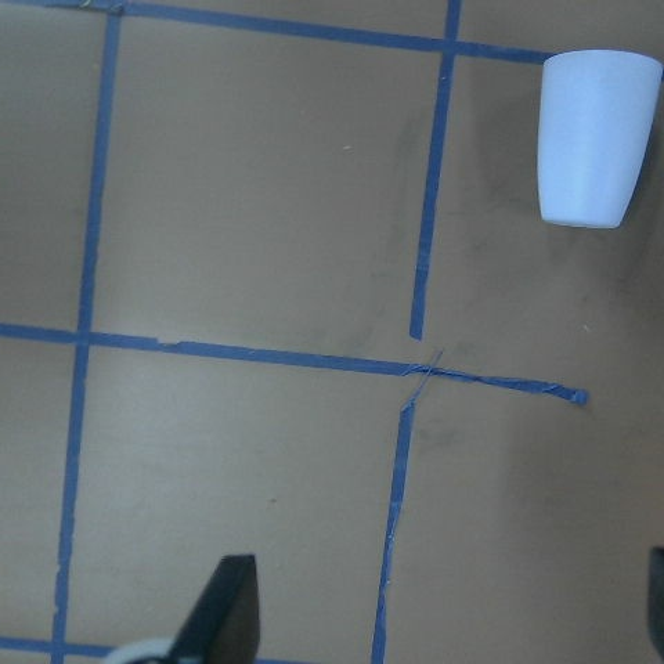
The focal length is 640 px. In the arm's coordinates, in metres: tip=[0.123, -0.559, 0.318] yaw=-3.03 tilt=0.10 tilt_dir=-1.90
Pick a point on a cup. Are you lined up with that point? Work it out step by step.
Cup: at (599, 93)
Where the gripper would land: (402, 406)
Gap right in the image ≈ 0.129 m
Gap up in the image ≈ 0.208 m
Image right, in the arm's axes = (cos(yaw), sin(yaw)) = (cos(-3.03), sin(-3.03)) = (-0.994, -0.111)
Image up, in the arm's axes = (-sin(yaw), cos(yaw)) = (0.111, -0.994)
Move = gap right * image right + gap up * image up = 0.129 * (-0.994, -0.111) + 0.208 * (0.111, -0.994) = (-0.105, -0.221) m
New position = tip + move = (0.123, -0.559) + (-0.105, -0.221) = (0.018, -0.780) m
Distance to move = sqrt((-0.105)^2 + (-0.221)^2) = 0.245 m
Lined up (within 0.02 m)? 0.245 >= 0.02, so no
